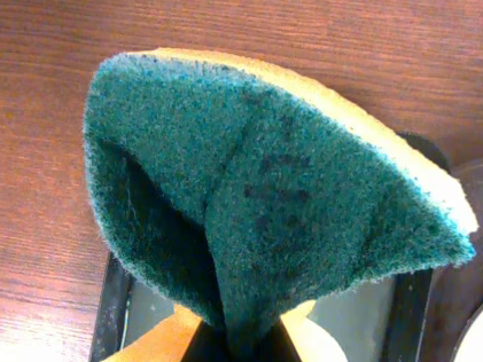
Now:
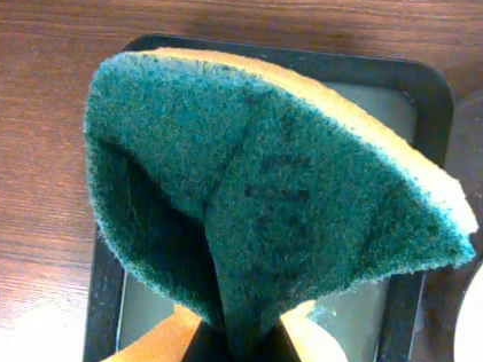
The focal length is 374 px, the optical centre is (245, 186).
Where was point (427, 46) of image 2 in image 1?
[423, 115]
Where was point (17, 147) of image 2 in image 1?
[24, 185]
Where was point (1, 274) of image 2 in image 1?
out of view
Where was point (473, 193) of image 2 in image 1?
hidden
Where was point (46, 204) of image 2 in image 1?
[49, 244]
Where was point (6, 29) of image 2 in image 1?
[23, 70]
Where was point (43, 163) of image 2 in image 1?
[49, 202]
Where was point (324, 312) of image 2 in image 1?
hidden
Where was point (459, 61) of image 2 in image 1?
[452, 131]
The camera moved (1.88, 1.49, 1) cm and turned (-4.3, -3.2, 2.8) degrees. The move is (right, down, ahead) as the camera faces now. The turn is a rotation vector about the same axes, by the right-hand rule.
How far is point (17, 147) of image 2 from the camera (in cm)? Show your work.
Same point in image 1: (24, 185)
Lens distortion: small
Corrected for the turn = (24, 185) rotated by (4.3, 3.2, -2.8) degrees = (50, 167)
Parallax in x = 50 - 17 = 33 px
Pixels from centre = 50 - 245 = -195 px
Depth = (focal length * move right - pixels from centre * move ahead) / parallax = (374 * 1.88 - (-195) * 1) / 33 = (703.12 - (-195)) / 33 = 898.12 / 33 = 27.2 cm
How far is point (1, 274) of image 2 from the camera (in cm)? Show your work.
Same point in image 1: out of view, so can't triangulate
Depth ≈ 27.3 cm
